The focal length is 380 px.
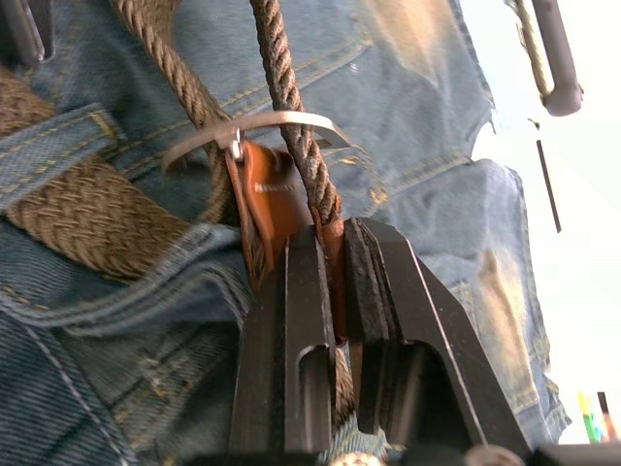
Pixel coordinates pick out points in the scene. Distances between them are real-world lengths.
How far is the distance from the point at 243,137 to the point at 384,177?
0.140m

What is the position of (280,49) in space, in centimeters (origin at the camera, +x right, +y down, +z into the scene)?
(-0.7, -4.2, 8.8)

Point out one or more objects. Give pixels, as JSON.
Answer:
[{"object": "buckle", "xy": [258, 119]}]

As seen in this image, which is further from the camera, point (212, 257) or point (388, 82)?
point (388, 82)

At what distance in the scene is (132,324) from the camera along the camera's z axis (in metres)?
0.097

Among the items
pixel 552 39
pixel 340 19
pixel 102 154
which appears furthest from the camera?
pixel 552 39

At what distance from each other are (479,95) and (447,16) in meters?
0.083

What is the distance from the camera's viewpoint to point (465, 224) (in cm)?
26.0

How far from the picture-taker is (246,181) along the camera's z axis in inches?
3.58

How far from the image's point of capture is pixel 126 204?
4.14 inches

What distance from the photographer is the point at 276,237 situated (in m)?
0.089

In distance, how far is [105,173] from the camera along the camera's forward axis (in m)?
0.106

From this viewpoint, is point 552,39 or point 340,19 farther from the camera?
point 552,39

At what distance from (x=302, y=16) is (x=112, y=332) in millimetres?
179

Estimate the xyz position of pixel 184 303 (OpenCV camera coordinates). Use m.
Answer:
(-0.031, 0.018, 0.095)

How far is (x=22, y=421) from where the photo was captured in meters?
0.086

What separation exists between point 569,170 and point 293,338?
0.654 metres

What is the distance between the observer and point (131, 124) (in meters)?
0.117
